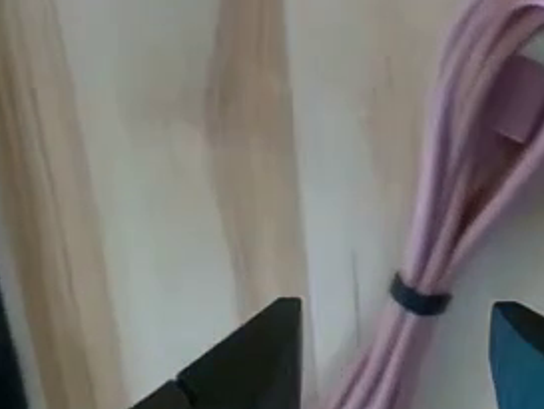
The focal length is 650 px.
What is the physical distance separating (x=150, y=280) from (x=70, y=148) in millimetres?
43

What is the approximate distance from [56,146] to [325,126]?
0.08 metres

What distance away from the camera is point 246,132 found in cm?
16.4

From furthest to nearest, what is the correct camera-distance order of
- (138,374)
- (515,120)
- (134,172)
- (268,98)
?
(138,374), (134,172), (268,98), (515,120)

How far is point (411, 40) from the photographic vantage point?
0.14m

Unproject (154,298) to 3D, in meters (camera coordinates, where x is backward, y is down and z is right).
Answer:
(-0.190, 0.027, -0.033)

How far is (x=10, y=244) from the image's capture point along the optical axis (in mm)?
205

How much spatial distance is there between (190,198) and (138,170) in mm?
17

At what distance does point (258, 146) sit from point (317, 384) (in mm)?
66

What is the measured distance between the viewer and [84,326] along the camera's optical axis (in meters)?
0.20

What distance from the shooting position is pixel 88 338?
0.20 meters

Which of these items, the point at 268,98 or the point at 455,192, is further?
the point at 268,98

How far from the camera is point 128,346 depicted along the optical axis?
0.20 m

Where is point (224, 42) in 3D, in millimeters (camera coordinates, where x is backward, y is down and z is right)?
(-160, -39, -11)

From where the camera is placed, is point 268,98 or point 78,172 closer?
point 268,98

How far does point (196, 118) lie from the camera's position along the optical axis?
0.553ft

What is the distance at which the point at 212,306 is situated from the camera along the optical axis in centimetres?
18.3

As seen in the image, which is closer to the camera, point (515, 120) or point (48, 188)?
point (515, 120)

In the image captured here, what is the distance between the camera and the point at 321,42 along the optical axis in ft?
0.49

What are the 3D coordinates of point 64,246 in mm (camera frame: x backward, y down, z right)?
(-198, 13, -60)

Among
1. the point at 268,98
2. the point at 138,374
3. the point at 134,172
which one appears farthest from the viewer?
the point at 138,374
